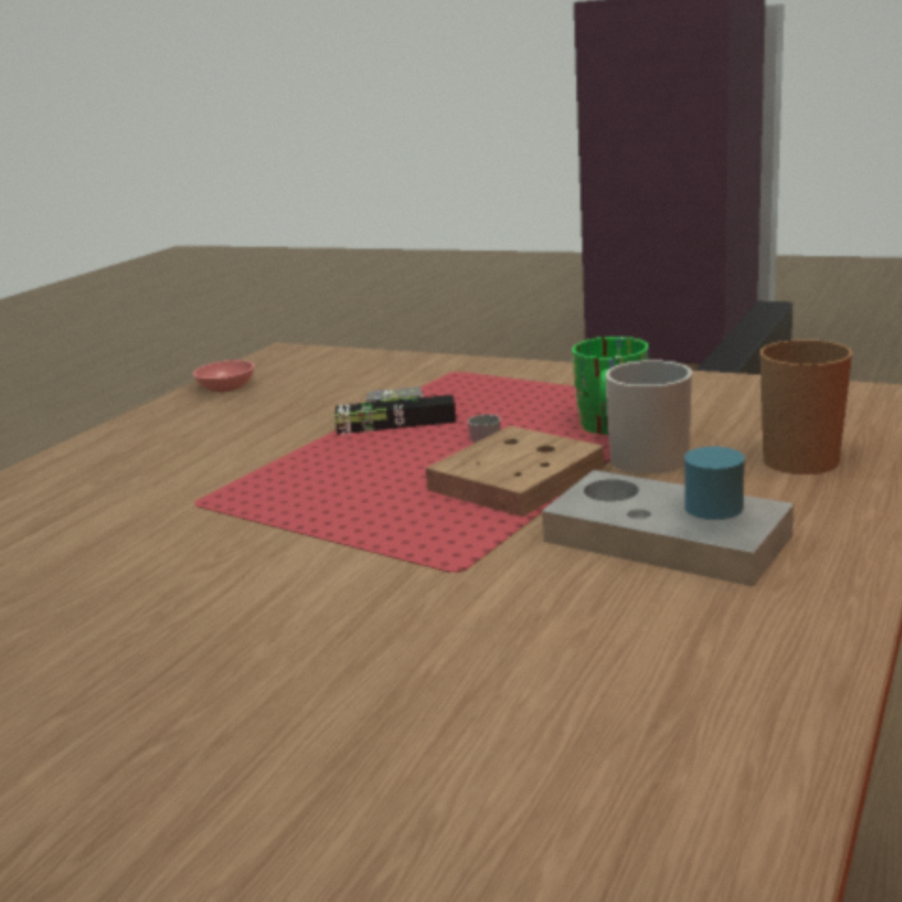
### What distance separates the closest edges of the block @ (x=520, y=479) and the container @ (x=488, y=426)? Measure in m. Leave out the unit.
0.023

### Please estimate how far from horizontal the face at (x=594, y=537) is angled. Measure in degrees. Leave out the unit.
90

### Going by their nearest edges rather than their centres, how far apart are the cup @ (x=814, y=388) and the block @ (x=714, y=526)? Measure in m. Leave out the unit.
0.125

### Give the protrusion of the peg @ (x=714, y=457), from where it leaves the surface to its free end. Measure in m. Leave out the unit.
0.045

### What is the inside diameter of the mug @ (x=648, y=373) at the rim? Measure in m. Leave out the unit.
0.076

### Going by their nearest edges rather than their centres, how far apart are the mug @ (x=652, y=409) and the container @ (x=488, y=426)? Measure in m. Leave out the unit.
0.129

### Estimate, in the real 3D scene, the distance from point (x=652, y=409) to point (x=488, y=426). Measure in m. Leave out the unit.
0.198

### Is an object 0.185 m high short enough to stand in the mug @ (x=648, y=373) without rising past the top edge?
no

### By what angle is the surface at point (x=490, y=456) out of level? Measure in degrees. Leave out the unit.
0

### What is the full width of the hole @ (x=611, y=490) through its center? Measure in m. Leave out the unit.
0.048

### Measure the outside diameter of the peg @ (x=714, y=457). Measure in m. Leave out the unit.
0.048

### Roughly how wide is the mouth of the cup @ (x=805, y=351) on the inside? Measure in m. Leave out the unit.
0.077

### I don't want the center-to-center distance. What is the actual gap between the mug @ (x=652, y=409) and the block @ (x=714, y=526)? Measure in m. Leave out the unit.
0.067

